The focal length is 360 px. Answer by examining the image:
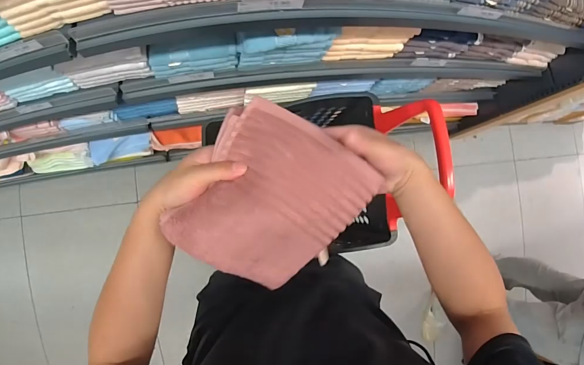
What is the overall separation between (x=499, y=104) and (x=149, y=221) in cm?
138.2

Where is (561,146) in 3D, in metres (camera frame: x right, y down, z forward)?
(1.867, -0.264, 2.004)

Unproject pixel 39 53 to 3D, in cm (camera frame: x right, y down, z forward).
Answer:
(-43.3, -22.3, 48.1)

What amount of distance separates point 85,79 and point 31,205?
1171 millimetres

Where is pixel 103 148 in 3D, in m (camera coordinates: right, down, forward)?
(-0.698, -0.130, 1.213)

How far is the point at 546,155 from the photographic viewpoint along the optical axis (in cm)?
191.5

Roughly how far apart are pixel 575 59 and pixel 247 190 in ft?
3.663

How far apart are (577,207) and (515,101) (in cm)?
146.9

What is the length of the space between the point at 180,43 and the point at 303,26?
0.259 metres

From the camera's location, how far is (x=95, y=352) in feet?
1.126

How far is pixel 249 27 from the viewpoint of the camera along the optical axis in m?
0.669

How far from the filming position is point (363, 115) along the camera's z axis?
39.07 inches

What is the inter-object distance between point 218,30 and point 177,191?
0.453m

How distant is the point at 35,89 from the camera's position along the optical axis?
0.683 m

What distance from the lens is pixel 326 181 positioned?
0.389 metres

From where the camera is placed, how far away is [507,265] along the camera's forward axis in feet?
4.642

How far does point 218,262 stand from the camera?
39.2cm

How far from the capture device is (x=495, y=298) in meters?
0.381
